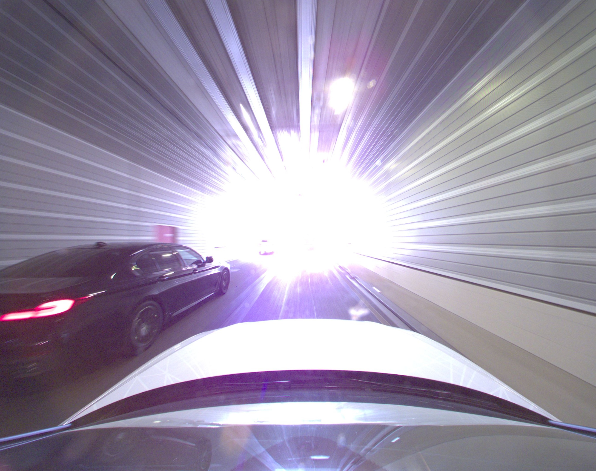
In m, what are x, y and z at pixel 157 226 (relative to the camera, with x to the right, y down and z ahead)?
(-5.81, -0.31, 8.95)

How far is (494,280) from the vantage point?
10.7ft

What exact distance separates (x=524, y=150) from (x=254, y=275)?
7829 mm

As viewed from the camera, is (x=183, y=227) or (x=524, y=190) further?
(x=183, y=227)

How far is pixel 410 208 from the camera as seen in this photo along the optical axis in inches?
226

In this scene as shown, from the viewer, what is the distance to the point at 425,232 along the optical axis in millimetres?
5068

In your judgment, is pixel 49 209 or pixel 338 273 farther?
pixel 338 273

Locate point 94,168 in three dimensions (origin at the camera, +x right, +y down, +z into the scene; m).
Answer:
(-5.75, -1.81, 6.18)

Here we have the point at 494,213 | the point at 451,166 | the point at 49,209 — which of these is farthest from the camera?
the point at 49,209

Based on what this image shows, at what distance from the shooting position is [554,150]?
243 centimetres

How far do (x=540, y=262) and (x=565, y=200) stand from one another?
0.73 meters

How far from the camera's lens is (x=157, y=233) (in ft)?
29.3

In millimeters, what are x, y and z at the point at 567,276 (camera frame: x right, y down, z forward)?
(2788, 435, 2346)

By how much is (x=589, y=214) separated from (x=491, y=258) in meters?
1.26

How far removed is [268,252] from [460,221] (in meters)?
15.0

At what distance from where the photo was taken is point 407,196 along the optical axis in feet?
19.3

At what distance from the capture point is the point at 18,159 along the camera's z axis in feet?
15.0

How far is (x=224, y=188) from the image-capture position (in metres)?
15.6

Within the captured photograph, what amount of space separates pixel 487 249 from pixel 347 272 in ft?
20.6

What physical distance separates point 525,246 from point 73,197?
9.06m

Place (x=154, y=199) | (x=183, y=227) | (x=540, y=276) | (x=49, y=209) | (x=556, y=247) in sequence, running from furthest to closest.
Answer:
(x=183, y=227) > (x=154, y=199) > (x=49, y=209) > (x=540, y=276) > (x=556, y=247)

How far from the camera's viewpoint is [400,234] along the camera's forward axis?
20.9ft
